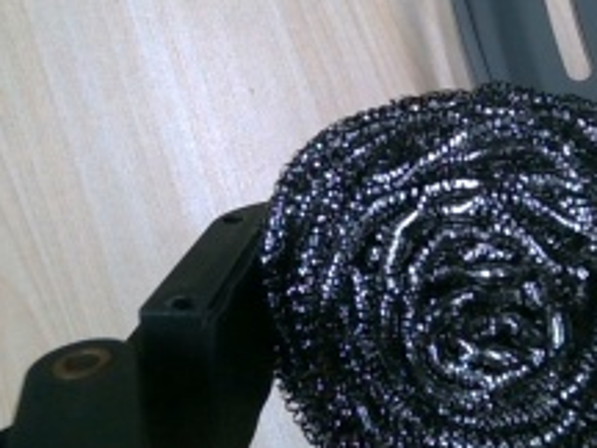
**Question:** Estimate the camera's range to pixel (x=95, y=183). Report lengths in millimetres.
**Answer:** 208 millimetres

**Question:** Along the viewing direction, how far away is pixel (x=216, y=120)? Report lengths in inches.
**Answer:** 8 inches

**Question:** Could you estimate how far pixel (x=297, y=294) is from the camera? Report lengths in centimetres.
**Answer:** 7 centimetres

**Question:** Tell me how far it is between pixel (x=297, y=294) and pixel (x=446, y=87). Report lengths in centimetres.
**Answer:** 12 centimetres

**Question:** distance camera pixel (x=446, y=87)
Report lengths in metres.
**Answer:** 0.17 metres

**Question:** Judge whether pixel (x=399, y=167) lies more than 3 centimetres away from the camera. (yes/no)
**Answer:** yes

